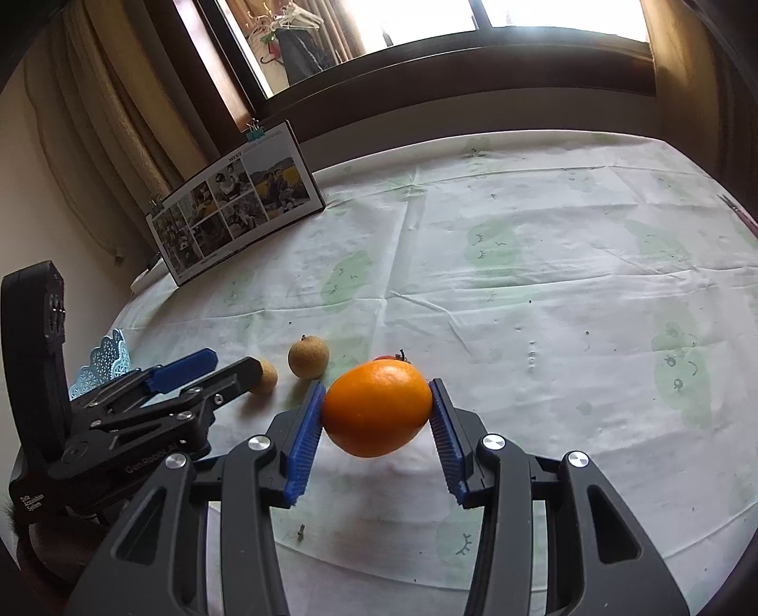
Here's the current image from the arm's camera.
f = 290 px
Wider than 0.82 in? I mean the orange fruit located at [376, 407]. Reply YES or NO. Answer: YES
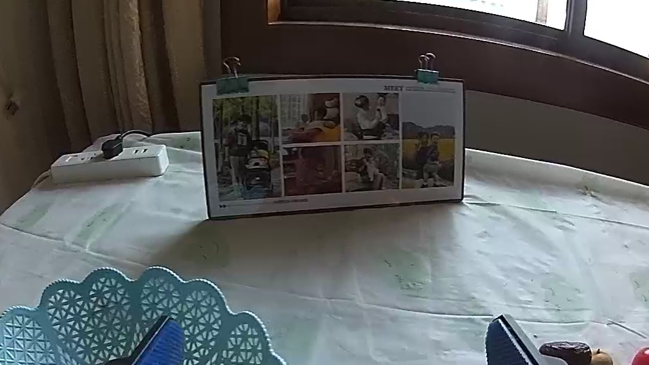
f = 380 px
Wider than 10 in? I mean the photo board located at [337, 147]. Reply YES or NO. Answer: NO
